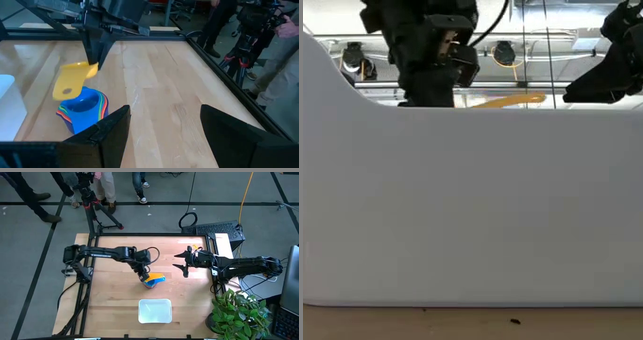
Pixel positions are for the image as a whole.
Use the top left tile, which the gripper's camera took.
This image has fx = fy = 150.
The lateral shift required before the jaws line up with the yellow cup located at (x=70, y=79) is 12.9 cm to the left.
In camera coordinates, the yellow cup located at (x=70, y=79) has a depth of 22.2 cm.
